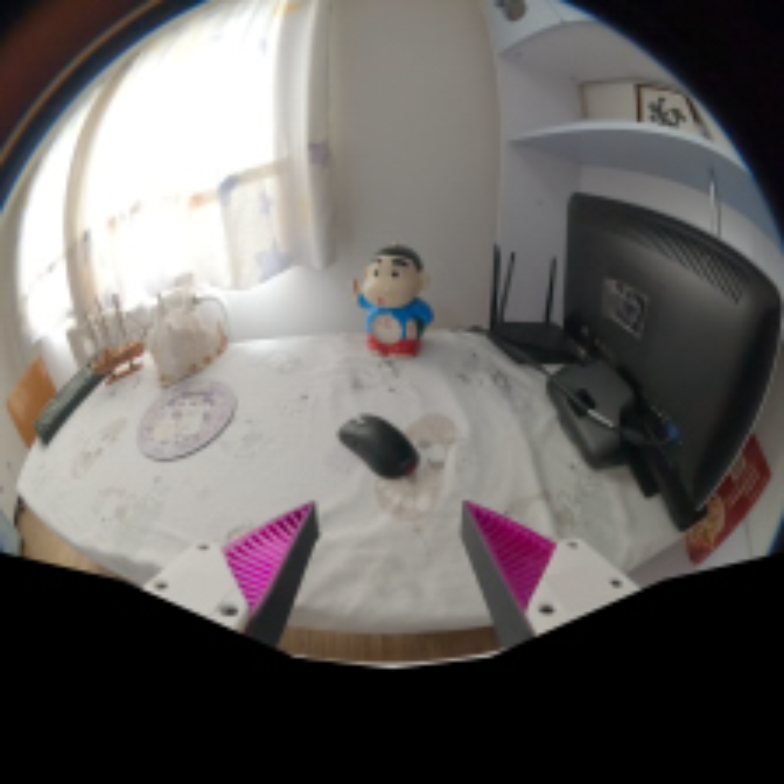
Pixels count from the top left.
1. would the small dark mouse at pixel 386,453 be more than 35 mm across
yep
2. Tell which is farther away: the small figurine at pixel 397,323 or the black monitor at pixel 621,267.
small figurine
